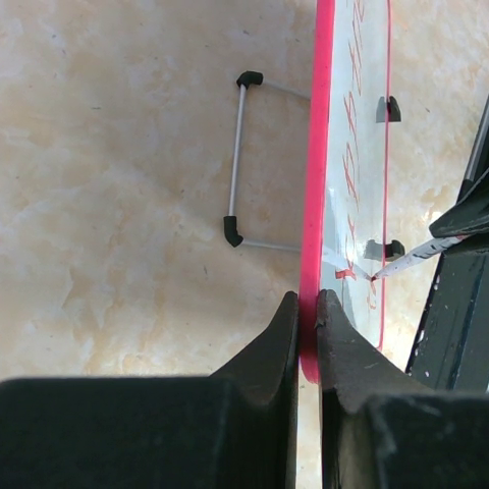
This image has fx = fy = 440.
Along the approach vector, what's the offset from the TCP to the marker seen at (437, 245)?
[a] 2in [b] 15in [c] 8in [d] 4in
[d] 4in
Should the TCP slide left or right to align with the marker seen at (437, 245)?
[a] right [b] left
[a] right
